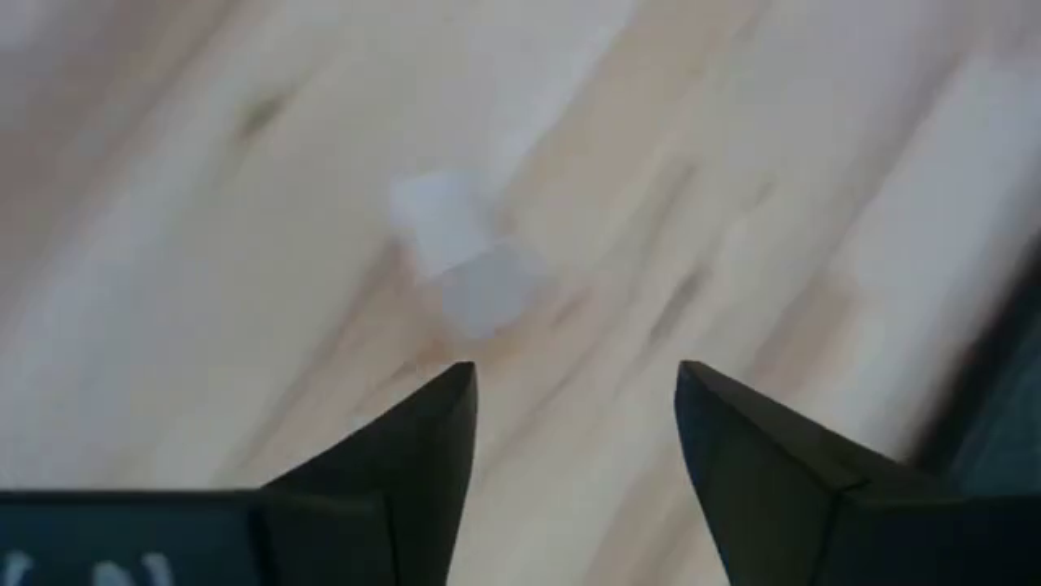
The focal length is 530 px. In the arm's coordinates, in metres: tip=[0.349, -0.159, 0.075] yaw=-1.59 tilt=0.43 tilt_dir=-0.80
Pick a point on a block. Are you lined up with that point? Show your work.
Block: at (464, 259)
Going straight down, the gripper lands at: (488, 335)
Error right in the picture ≈ -0.008 m
Error up in the picture ≈ 0.026 m
Picture right, in the arm's axes = (cos(yaw), sin(yaw)) = (cos(-1.59), sin(-1.59)) = (-0.019, -1.000)
Picture up, in the arm's axes = (-sin(yaw), cos(yaw)) = (1.000, -0.019)
Move = error right · picture right + error up · picture up = -0.008 · (-0.019, -1.000) + 0.026 · (1.000, -0.019) = (0.026, 0.008) m
Goal = tip + move = (0.349, -0.159) + (0.026, 0.008) = (0.375, -0.151) m
Distance to move = √(0.026² + 0.008²) = 0.027 m
Lined up (within 0.02 m)? 0.027 ≥ 0.02, so no
